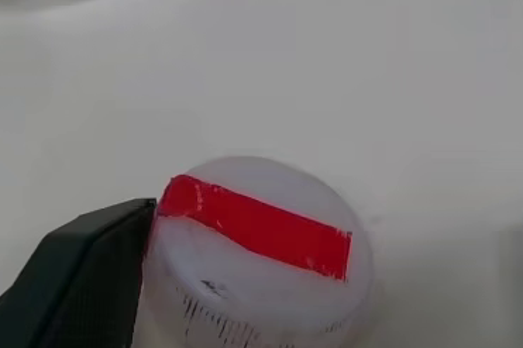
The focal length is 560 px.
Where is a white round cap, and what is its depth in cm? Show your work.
Position in the image: (260, 258)
Edge pixels: (150, 242), (371, 295)
Size in the image = sqrt((371 - 150)^2 + (295 - 242)^2) = 227 px
True size ≈ 3.7 cm
Distance = focal length * true size / size in the image = 560 * 3.7 / 227 = 9.1 cm
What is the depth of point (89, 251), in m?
0.073
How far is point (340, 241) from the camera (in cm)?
9.2
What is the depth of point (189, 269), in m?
0.083
